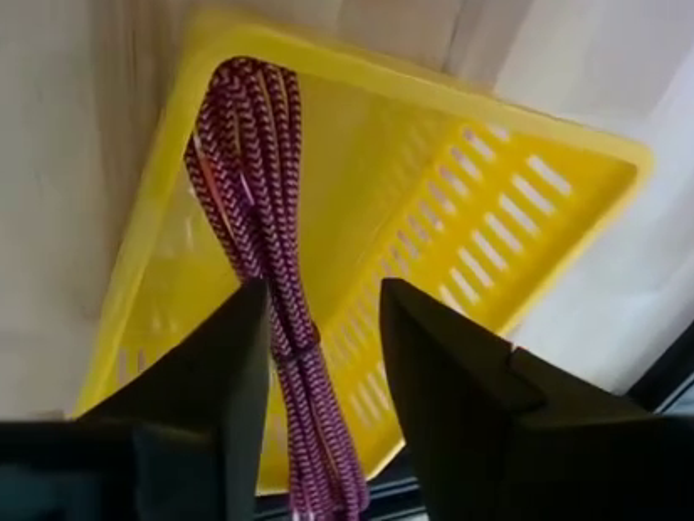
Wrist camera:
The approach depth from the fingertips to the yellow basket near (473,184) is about 2.4 in.
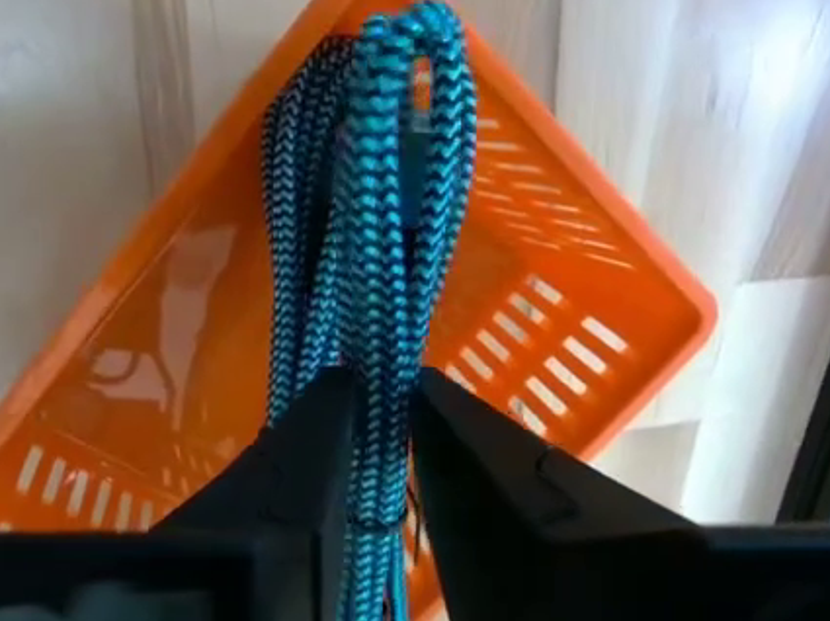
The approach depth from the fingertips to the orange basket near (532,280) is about 3.0 in.
